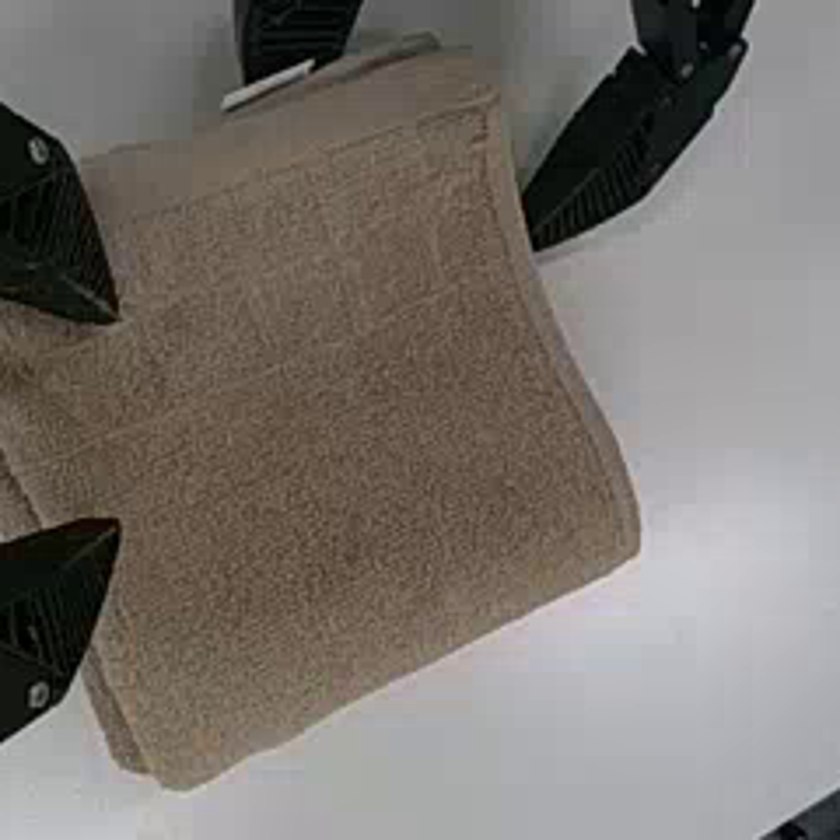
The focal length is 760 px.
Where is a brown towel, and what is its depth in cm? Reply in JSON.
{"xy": [327, 421], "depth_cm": 23.1}
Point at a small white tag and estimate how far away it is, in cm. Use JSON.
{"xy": [295, 75], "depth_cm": 20.8}
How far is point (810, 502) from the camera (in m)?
0.36
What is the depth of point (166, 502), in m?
0.22
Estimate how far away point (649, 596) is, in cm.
33.9
